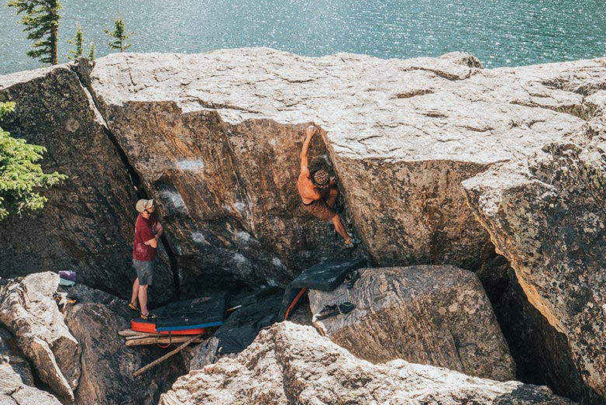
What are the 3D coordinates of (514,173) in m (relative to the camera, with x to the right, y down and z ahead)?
(2.63, -0.36, 6.87)

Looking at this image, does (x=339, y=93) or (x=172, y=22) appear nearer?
(x=339, y=93)

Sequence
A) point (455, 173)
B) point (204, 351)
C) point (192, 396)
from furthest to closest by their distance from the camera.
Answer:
point (204, 351)
point (455, 173)
point (192, 396)

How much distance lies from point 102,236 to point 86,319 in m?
2.77

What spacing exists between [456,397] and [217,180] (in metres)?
7.53

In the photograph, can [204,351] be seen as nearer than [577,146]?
No

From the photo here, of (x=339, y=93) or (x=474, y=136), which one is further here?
(x=339, y=93)

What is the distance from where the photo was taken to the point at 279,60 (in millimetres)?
13964

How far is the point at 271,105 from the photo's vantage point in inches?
452

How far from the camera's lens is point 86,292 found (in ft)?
40.5

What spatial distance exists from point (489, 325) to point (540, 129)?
3723 mm

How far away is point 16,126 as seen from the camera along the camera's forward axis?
42.4ft

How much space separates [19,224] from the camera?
521 inches

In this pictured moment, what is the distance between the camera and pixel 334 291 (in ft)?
33.1

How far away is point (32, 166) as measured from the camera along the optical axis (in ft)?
39.0

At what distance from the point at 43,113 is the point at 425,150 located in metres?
8.92

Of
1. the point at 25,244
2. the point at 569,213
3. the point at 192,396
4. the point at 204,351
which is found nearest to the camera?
the point at 569,213

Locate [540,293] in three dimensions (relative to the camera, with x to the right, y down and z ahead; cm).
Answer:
(274, 105, 636)

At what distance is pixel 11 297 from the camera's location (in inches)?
440

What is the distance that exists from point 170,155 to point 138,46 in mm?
42863

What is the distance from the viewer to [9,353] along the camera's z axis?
10341mm

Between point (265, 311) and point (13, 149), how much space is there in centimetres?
640

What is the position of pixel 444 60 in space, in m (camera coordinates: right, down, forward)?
(3.58, -3.60, 14.00)
